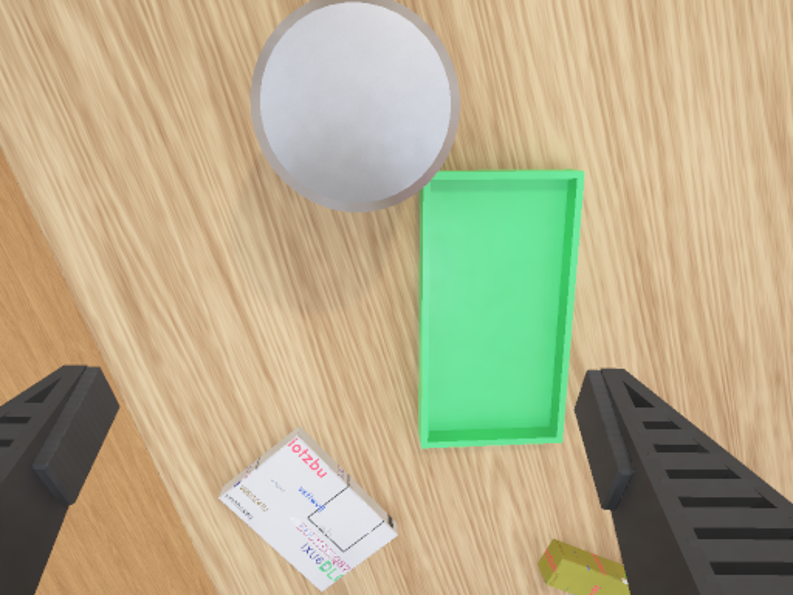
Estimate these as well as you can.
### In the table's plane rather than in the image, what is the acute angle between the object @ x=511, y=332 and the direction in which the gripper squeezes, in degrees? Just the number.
90

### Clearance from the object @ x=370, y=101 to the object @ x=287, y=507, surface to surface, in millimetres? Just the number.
147

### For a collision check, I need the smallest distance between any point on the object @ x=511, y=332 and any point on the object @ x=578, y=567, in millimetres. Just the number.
82

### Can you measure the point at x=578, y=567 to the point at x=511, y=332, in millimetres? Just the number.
164

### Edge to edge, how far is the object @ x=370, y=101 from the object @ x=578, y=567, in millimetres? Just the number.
261

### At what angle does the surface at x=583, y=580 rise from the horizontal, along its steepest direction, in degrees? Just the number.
0

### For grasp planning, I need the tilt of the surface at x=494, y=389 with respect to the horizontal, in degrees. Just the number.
0

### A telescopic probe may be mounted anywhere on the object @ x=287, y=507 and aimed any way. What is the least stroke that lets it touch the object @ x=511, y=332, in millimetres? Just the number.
51

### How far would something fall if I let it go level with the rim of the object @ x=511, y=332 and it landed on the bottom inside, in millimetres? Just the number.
13

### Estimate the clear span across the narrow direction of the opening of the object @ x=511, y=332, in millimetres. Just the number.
78

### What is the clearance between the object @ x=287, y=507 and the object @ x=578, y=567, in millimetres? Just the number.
103

